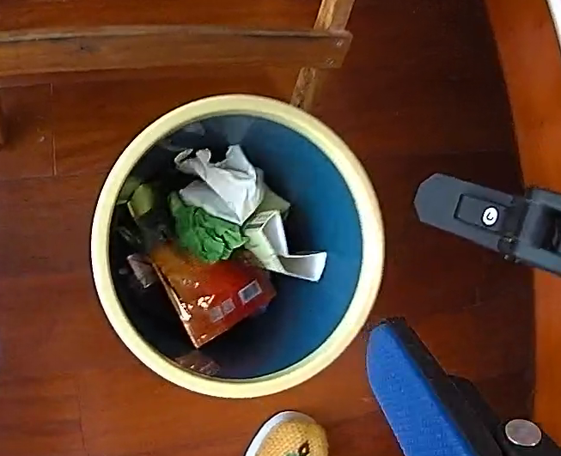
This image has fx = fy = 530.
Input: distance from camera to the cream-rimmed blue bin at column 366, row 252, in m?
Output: 0.442 m
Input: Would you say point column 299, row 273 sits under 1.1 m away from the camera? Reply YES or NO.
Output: YES
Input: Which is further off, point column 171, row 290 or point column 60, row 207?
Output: point column 60, row 207
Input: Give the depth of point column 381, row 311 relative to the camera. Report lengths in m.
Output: 0.706 m
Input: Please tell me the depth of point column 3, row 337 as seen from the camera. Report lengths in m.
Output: 0.543 m
